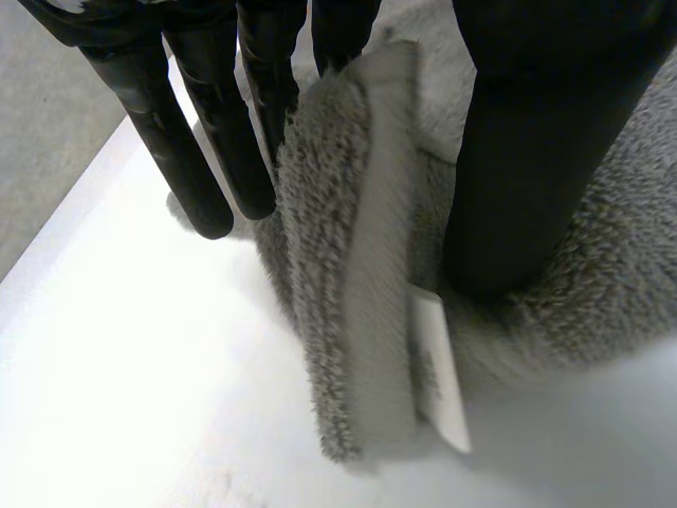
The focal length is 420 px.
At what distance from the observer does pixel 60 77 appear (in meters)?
0.563

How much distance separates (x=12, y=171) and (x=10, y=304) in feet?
0.616

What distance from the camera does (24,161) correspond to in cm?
55.6

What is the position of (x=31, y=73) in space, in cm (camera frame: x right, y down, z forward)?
(-40.5, -24.2, 54.1)

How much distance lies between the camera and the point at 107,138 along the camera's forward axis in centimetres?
61.3

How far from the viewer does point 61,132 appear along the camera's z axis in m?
0.576

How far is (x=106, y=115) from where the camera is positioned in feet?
1.997

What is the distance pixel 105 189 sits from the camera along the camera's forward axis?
487 millimetres

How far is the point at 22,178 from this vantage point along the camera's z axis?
0.558m

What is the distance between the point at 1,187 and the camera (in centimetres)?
54.5

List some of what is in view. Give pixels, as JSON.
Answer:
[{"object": "white label", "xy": [438, 370]}]

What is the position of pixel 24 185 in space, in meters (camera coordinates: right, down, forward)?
(-0.430, -0.098, 0.562)
